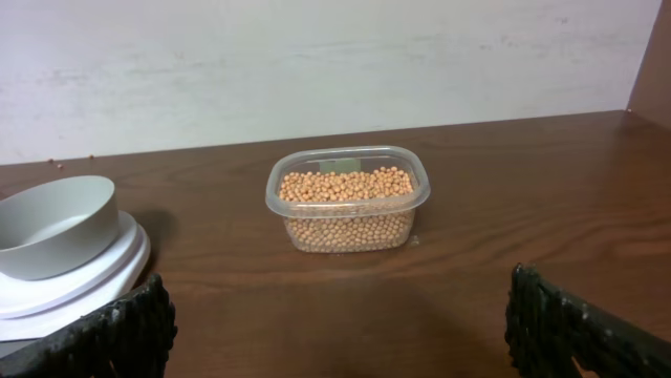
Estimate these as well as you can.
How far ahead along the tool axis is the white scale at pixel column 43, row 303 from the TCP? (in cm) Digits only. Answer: 14.2
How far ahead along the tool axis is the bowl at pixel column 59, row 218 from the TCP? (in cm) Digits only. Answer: 23.9
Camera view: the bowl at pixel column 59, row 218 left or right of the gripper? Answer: left
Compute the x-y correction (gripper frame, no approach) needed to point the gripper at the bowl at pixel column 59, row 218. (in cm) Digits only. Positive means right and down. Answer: [-29.3, 10.9]
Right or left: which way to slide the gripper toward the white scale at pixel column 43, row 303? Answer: left
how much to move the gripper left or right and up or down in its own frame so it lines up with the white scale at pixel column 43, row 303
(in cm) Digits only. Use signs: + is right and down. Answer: [-24.2, 13.4]
